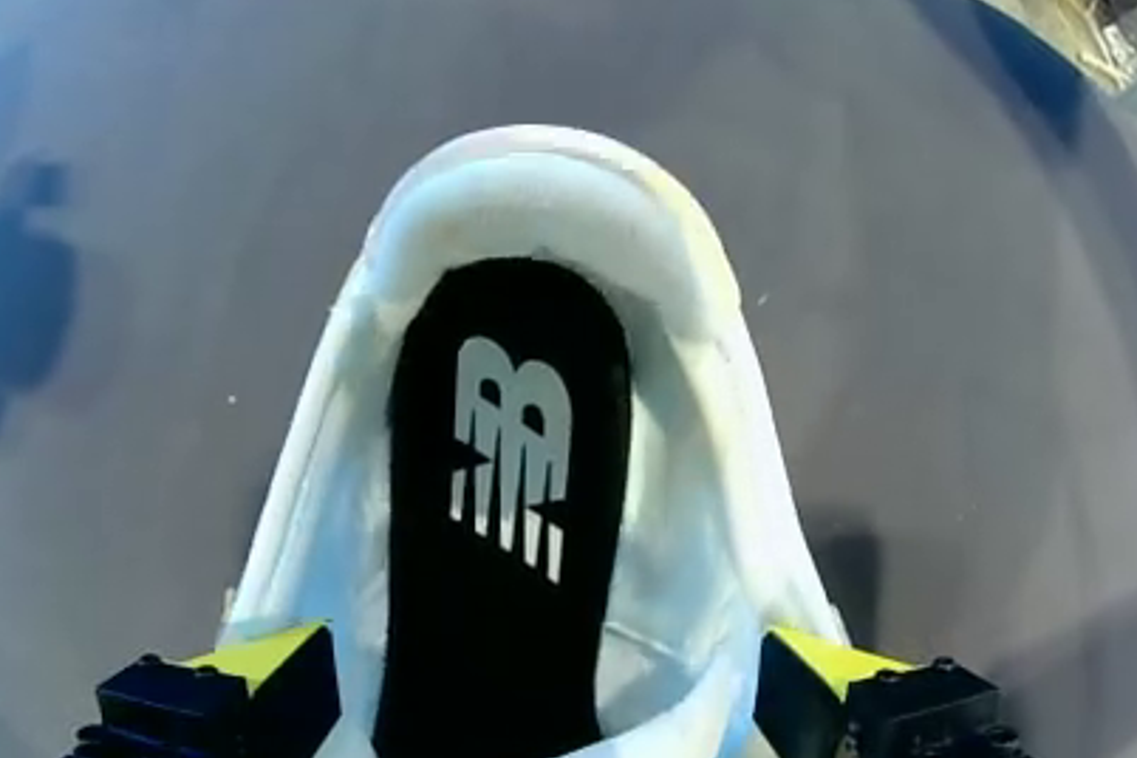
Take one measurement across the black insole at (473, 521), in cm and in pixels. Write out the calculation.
Actual size ≈ 5.7 cm
Endpoints: (392, 518), (621, 528)
Size in the image = √((621 - 392)² + (528 - 518)²) = 229 px
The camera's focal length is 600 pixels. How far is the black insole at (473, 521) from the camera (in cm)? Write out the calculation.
Distance from the camera = focal length × actual size / size in the image = 600 × 5.7 / 229 = 14.9 cm
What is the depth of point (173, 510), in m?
0.18
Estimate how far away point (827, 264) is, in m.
0.20
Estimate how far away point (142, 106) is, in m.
0.19
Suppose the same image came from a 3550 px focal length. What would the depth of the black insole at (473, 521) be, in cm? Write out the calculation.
Distance from the camera = focal length × actual size / size in the image = 3550 × 5.7 / 229 = 88.4 cm
